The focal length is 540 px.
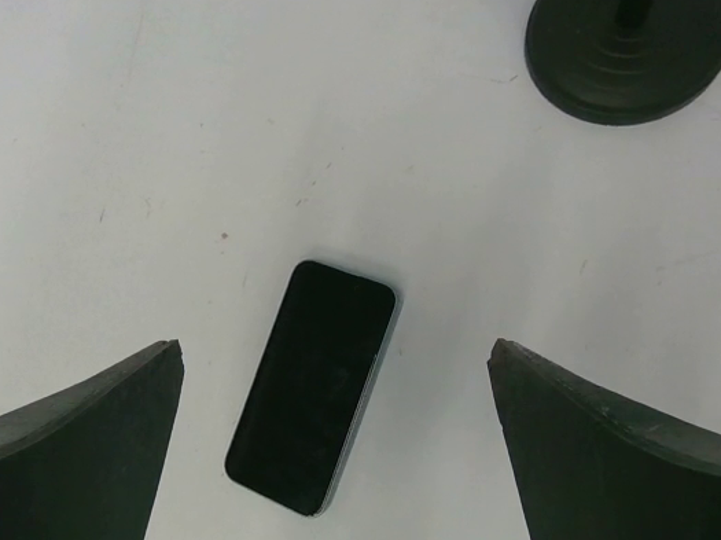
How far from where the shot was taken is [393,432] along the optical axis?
0.313 meters

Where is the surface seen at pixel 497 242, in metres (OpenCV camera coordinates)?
(0.081, -0.016, 0.324)

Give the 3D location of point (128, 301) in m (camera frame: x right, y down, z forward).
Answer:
(-0.165, 0.023, 0.373)

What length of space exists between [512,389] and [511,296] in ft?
0.626

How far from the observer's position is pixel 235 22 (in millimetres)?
403

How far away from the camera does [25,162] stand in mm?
422

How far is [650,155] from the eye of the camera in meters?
0.315

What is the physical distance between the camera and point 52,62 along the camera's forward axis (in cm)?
43.8

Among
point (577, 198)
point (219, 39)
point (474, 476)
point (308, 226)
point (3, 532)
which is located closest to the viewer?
point (3, 532)

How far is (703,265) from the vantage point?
0.972 ft

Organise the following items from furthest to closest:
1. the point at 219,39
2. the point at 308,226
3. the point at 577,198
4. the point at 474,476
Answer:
the point at 219,39 → the point at 308,226 → the point at 577,198 → the point at 474,476

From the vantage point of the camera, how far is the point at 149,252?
378mm

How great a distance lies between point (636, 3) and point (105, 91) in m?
0.370

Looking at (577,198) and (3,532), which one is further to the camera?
(577,198)

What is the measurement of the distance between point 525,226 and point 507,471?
14.1cm

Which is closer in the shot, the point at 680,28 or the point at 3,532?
the point at 3,532

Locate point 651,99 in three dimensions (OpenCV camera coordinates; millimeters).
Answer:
(164, -96, 311)

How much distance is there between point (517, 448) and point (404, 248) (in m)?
0.216

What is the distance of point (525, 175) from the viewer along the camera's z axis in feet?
1.080

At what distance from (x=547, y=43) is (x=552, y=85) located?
0.092ft

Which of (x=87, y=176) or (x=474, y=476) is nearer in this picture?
(x=474, y=476)

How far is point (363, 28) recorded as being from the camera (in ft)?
1.236

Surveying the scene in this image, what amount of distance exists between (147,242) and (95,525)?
31.1cm
